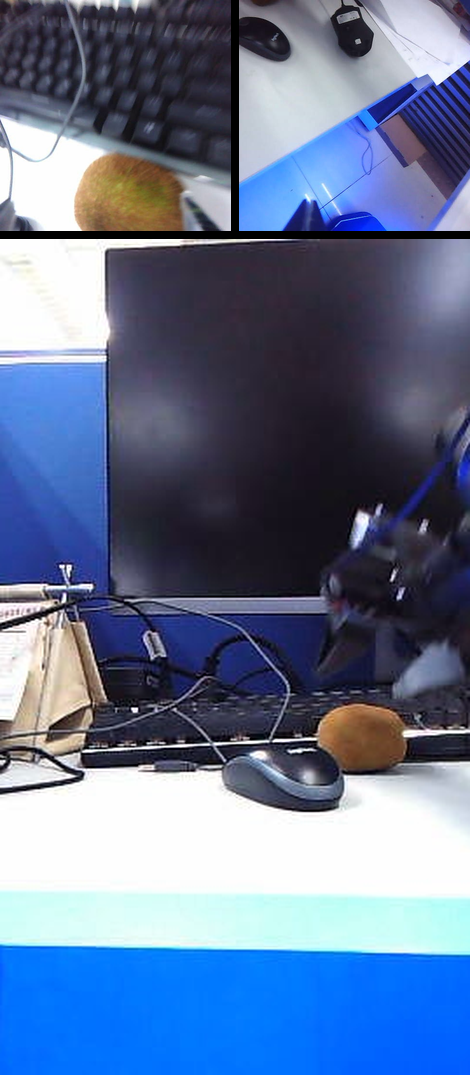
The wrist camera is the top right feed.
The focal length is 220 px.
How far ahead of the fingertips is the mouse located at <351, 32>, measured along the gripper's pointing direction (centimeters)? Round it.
39 cm
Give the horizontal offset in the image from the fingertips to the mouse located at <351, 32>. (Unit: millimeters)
Right by 47 mm
